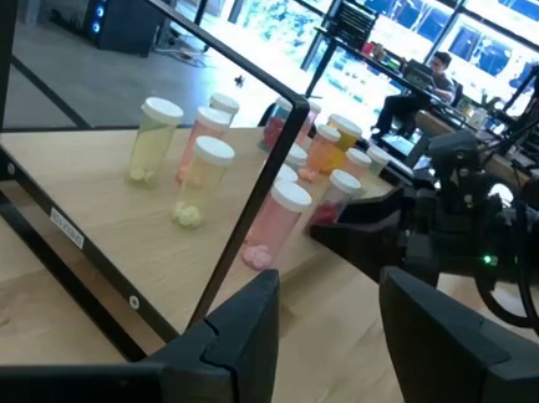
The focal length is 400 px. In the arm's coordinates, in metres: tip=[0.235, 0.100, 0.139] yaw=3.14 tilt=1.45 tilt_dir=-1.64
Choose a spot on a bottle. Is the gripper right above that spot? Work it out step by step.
Bottle: pixel (162, 115)
Spot straight below the gripper: below the image
Offset right in the image ≈ -0.090 m
Offset up in the image ≈ 0.194 m
Image right, in the arm's axes = (cos(yaw), sin(yaw)) = (cos(3.14), sin(3.14)) = (-1.000, 0.002)
Image up, in the arm's axes = (-sin(yaw), cos(yaw)) = (-0.002, -1.000)
Move = offset right × image right + offset up × image up = -0.090 × (-1.000, 0.002) + 0.194 × (-0.002, -1.000) = (0.090, -0.194) m
Target = tip + move = (0.235, 0.100) + (0.090, -0.194) = (0.325, -0.094) m
Length of the move = √(0.090² + (-0.194)²) = 0.214 m
Lined up (within 0.02 m)? 0.214 ≥ 0.02, so no
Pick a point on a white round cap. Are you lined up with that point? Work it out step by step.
White round cap: pixel (345, 182)
Spot straight below the gripper: below the image
Offset right in the image ≈ 0.059 m
Offset up in the image ≈ 0.222 m
Image right, in the arm's axes = (cos(yaw), sin(yaw)) = (cos(3.14), sin(3.14)) = (-1.000, 0.002)
Image up, in the arm's axes = (-sin(yaw), cos(yaw)) = (-0.002, -1.000)
Move = offset right × image right + offset up × image up = 0.059 × (-1.000, 0.002) + 0.222 × (-0.002, -1.000) = (-0.059, -0.222) m
Target = tip + move = (0.235, 0.100) + (-0.059, -0.222) = (0.176, -0.122) m
Length of the move = √((-0.059)² + (-0.222)²) = 0.230 m
Lined up (within 0.02 m)? 0.230 ≥ 0.02, so no
